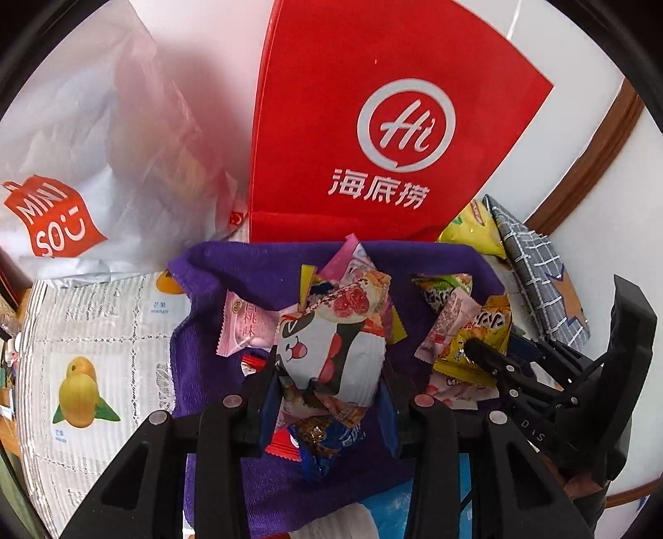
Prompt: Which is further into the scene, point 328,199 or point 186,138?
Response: point 328,199

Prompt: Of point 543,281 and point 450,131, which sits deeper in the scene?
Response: point 543,281

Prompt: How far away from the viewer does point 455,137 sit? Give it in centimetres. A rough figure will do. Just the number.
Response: 17

